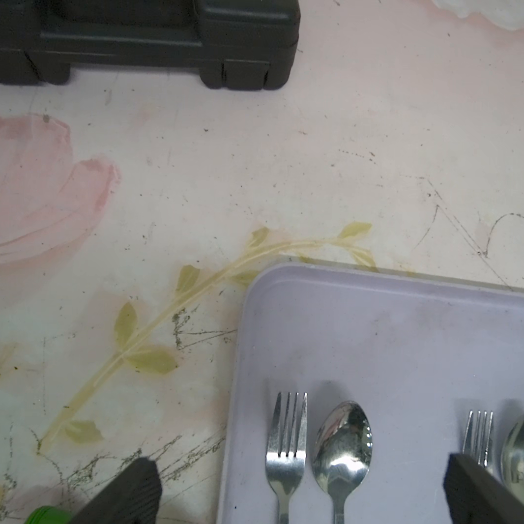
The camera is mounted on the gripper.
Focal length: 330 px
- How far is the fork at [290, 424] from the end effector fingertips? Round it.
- 0.11 metres.
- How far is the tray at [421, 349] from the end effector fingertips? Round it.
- 0.17 metres.
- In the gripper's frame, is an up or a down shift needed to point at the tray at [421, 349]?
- Down.
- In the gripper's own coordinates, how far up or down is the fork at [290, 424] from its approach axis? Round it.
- Down: 0.07 metres.
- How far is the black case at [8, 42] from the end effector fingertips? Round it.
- 0.28 metres.
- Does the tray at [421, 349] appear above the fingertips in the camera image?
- Yes.
